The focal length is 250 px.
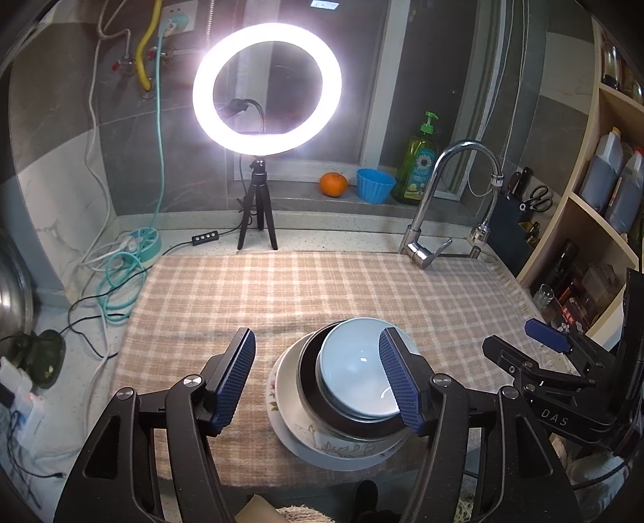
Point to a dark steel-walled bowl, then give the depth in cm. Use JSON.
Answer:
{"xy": [309, 361], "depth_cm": 23.1}

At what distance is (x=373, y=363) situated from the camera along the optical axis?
22.8 cm

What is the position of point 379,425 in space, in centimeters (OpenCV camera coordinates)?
(5.6, 14.4, 18.8)

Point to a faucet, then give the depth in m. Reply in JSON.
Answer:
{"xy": [423, 208], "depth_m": 0.494}

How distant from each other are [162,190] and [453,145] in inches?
23.56

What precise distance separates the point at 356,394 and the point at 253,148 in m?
0.43

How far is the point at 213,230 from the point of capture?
60.1 cm

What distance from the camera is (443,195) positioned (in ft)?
2.56

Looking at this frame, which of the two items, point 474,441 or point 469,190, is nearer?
point 474,441

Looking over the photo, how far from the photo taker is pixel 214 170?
519 millimetres

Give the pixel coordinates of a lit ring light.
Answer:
(267, 86)

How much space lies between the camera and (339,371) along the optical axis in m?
0.21

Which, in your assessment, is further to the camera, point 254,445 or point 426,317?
point 426,317

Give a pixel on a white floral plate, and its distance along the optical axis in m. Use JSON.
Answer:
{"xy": [280, 424], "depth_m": 0.244}

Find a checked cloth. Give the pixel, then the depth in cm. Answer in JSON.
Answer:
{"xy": [282, 290], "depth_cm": 43.8}

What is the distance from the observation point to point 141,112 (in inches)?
14.78

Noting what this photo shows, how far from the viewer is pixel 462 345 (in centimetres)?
39.1

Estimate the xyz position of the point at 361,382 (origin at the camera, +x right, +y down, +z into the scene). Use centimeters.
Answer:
(4.0, 10.6, 20.8)

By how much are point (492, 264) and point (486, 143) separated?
1.346 feet

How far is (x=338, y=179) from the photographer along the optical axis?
1.988ft

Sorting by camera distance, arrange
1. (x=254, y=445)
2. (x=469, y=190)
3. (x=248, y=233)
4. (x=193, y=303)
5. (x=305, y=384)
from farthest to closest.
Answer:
(x=469, y=190) → (x=248, y=233) → (x=193, y=303) → (x=254, y=445) → (x=305, y=384)

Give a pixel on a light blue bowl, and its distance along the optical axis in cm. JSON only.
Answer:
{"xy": [354, 374], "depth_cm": 21.3}

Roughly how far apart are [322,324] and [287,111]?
1.761ft
